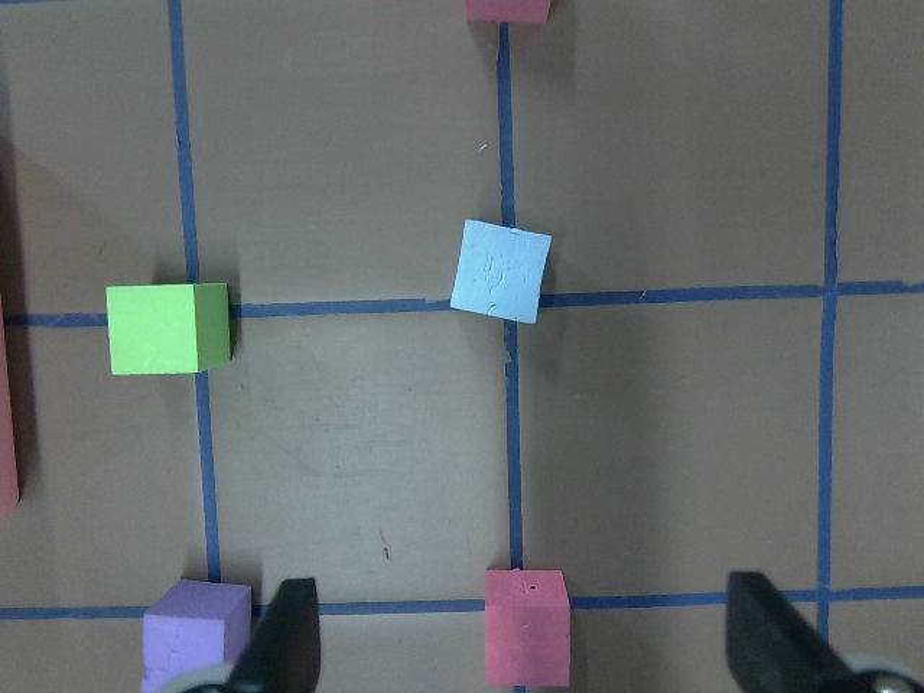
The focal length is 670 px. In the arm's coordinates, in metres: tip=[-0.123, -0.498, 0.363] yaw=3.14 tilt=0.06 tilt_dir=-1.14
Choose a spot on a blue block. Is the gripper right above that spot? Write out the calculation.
Blue block: at (501, 260)
Spot straight below the gripper: (494, 399)
Gap right in the image: about 0.005 m
Gap up in the image: about 0.104 m
Image right, in the arm's axes = (cos(yaw), sin(yaw)) = (cos(3.14), sin(3.14)) = (-1.000, 0.002)
Image up, in the arm's axes = (-sin(yaw), cos(yaw)) = (-0.002, -1.000)
Move = gap right * image right + gap up * image up = 0.005 * (-1.000, 0.002) + 0.104 * (-0.002, -1.000) = (-0.005, -0.104) m
Target = tip + move = (-0.123, -0.498) + (-0.005, -0.104) = (-0.128, -0.602) m
Length of the move = sqrt((-0.005)^2 + (-0.104)^2) = 0.104 m
Lined up (within 0.02 m)? 0.104 >= 0.02, so no
